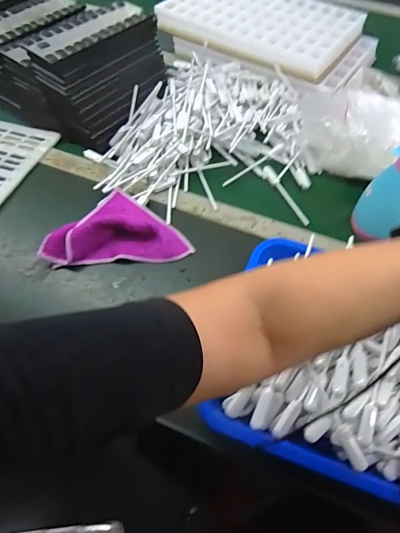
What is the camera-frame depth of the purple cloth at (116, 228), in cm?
54.1
